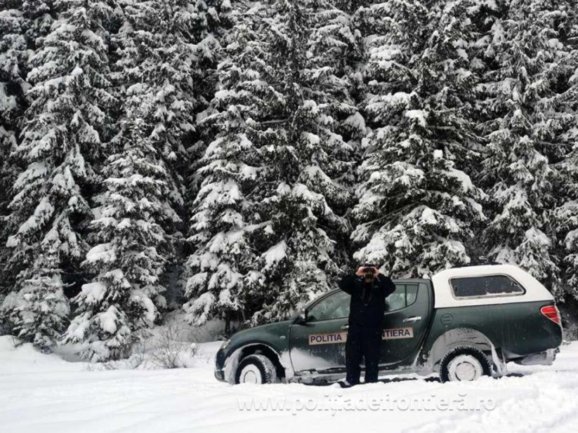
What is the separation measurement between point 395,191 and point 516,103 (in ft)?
22.4

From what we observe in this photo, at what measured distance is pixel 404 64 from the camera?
56.3 feet

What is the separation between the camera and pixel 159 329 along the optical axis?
2151 cm

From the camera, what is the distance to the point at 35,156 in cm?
1944

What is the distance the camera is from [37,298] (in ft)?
58.6

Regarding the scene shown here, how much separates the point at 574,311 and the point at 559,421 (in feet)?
55.8

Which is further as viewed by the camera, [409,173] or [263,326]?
[409,173]

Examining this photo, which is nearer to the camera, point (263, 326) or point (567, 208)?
point (263, 326)

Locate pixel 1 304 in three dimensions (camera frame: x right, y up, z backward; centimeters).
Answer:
(-1147, -350, -2048)

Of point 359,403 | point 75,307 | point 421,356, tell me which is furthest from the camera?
point 75,307

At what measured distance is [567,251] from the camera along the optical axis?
19266 millimetres

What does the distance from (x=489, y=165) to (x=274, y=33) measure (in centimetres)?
916

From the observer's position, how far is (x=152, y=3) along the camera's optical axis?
22931 mm

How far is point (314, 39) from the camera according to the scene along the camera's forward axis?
60.9 ft

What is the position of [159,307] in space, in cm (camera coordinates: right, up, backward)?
(-507, -356, -2005)

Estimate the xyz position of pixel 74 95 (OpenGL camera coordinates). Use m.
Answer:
(-8.41, 4.77, -20.18)

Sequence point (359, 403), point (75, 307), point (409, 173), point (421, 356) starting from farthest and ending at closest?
point (75, 307)
point (409, 173)
point (421, 356)
point (359, 403)

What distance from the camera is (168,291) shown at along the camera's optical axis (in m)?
25.1

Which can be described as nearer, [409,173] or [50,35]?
[409,173]

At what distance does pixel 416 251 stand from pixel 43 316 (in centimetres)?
1264

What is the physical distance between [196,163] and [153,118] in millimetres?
2582

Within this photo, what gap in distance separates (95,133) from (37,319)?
295 inches

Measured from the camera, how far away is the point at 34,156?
63.6ft
